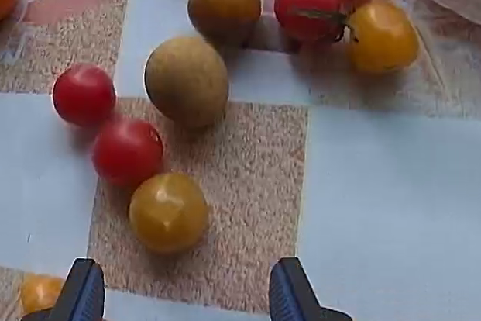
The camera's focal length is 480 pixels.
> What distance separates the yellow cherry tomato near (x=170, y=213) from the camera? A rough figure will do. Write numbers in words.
Thirteen centimetres
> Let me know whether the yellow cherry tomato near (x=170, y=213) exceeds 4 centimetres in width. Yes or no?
No
